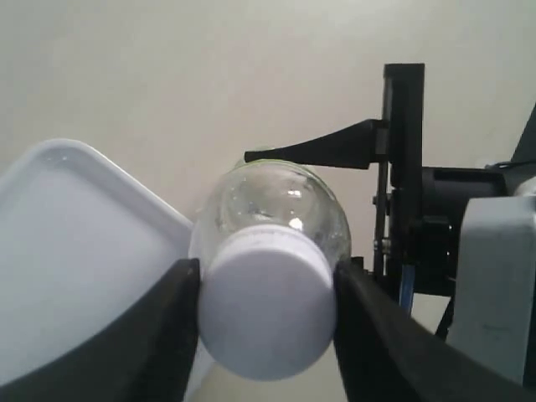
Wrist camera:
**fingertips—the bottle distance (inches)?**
Straight-line range from the fingertips to the bottle: 1 inch.

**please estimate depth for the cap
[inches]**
In camera coordinates, the cap has a depth of 4 inches.

